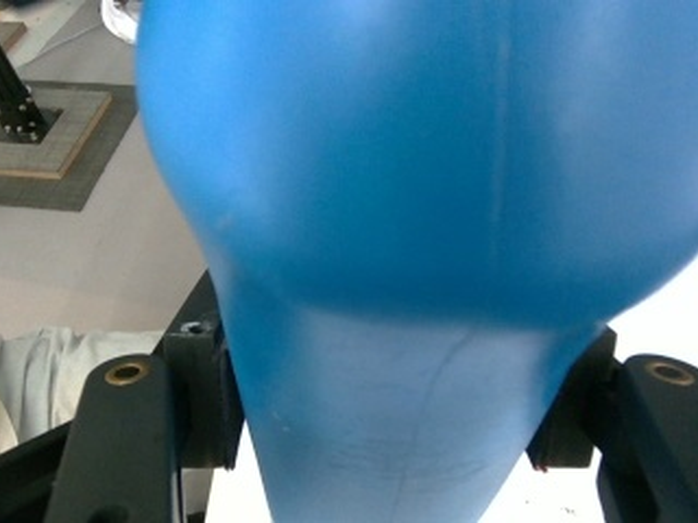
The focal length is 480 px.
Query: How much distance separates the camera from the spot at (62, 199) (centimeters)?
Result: Looks like 126.4cm.
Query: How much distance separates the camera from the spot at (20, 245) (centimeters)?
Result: Looks like 116.8cm.
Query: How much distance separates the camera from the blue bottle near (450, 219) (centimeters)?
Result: Looks like 3.9cm.
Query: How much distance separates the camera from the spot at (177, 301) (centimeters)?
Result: Looks like 110.1cm.
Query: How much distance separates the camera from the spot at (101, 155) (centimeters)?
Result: Looks like 137.3cm.
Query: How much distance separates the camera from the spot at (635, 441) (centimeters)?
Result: Looks like 6.4cm.
